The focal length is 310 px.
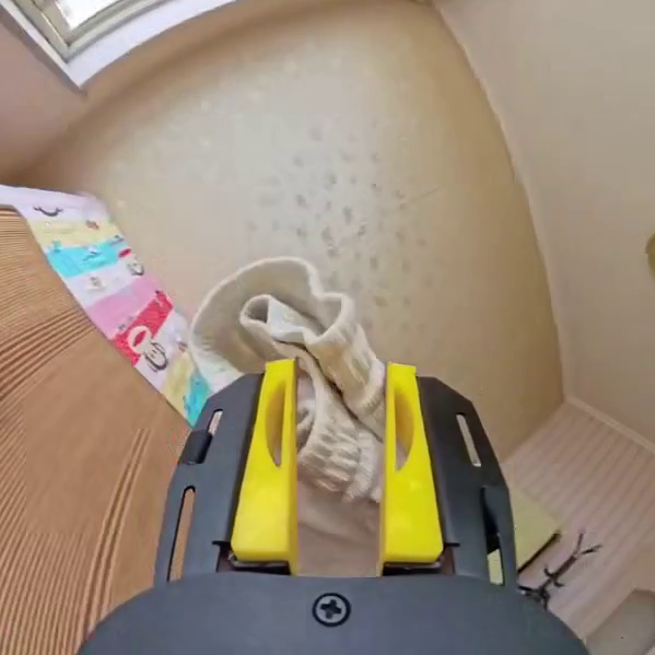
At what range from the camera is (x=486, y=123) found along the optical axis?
190.7cm

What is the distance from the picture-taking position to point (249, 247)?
5.816 feet

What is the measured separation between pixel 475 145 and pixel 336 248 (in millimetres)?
1345

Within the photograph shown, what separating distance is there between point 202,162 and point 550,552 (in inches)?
152.41

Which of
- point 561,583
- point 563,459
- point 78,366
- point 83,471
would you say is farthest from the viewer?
point 563,459

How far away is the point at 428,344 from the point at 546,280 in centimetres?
137.0

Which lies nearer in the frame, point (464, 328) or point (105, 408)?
point (105, 408)

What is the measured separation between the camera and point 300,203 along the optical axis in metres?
1.78

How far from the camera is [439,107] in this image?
181.0cm

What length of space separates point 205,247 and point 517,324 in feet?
8.10

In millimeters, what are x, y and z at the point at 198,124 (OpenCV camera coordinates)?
(-762, -1210, 1533)

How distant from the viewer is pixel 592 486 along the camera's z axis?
6.529 feet

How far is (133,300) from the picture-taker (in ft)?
4.14

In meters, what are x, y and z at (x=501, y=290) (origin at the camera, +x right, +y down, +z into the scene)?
(1.388, -0.330, 2.242)

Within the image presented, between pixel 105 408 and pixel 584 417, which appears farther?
pixel 584 417

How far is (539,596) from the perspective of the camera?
1.45m

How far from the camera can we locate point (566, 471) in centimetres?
227.4

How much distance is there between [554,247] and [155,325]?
2.92m

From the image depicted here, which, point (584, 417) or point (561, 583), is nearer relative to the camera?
point (561, 583)

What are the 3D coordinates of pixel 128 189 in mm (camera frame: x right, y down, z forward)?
(-1161, -833, 1519)

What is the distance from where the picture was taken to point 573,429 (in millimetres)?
2581

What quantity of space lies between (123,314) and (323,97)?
166.3 centimetres

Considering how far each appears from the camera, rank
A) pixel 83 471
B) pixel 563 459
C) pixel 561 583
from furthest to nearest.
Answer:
pixel 563 459
pixel 561 583
pixel 83 471
